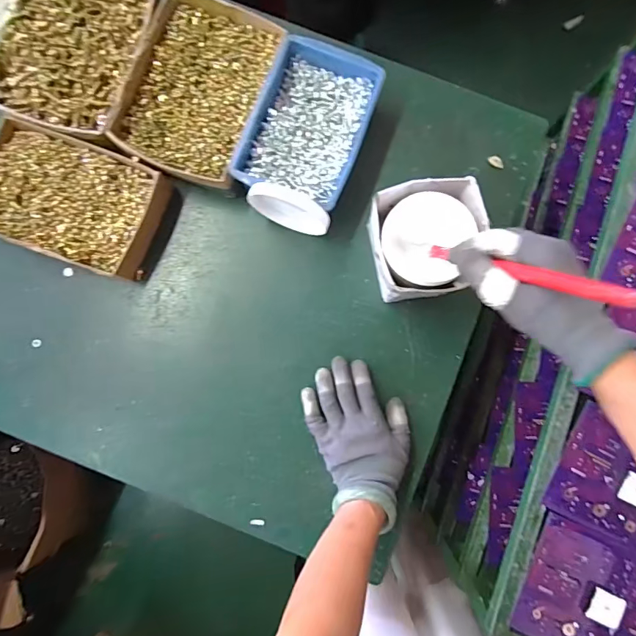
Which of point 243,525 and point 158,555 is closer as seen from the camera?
point 243,525

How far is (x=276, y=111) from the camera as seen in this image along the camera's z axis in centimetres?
53.9

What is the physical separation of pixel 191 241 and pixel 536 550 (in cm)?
55.0

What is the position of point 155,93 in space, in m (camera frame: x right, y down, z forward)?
(-0.211, -0.293, 0.558)

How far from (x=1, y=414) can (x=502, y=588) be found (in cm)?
63.4

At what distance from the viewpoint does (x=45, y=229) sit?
546mm

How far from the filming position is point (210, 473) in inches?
21.36

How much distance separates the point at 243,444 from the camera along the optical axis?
1.786ft

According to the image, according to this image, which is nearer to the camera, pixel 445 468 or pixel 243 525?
pixel 243 525

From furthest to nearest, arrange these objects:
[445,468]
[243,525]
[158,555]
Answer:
1. [158,555]
2. [445,468]
3. [243,525]

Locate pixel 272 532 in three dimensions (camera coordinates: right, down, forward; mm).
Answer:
(-55, 264, 533)

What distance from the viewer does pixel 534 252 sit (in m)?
0.332

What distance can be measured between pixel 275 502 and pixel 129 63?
58.1 centimetres

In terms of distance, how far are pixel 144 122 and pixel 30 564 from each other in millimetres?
1066

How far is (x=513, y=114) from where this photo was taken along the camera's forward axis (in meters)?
0.553

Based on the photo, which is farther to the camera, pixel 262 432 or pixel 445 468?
pixel 445 468

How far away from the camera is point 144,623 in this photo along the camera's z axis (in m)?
1.427

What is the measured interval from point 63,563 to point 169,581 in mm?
353

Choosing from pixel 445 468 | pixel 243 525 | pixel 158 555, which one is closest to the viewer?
pixel 243 525

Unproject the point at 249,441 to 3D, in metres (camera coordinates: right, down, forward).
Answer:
(-0.086, 0.156, 0.544)

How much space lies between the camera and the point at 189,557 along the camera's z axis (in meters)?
1.444

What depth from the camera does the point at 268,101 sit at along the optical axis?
20.85 inches

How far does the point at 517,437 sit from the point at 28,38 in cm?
83.2
